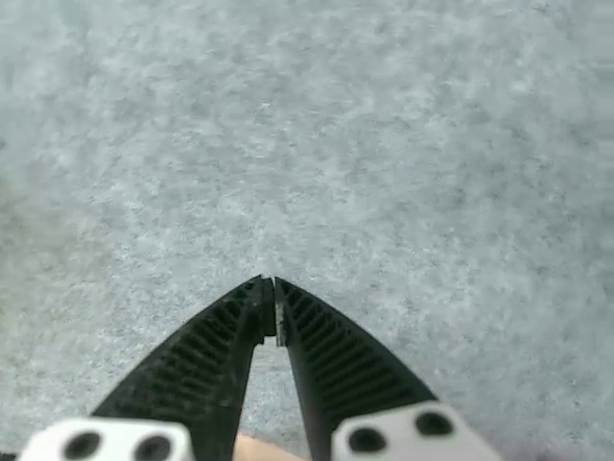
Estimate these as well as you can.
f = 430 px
| pixel (47, 356) depth estimate (cm) | 26.5 |
| pixel (433, 355) camera depth (cm) | 26.0 |
| camera depth of pixel (384, 395) (cm) | 8.7 |
| real distance pixel (384, 395) to pixel (433, 355) (cm) | 18.9 |
| pixel (359, 305) camera depth (cm) | 25.2 |
| pixel (597, 162) depth value (cm) | 22.7 |
| pixel (145, 384) camera range (cm) | 8.9 |
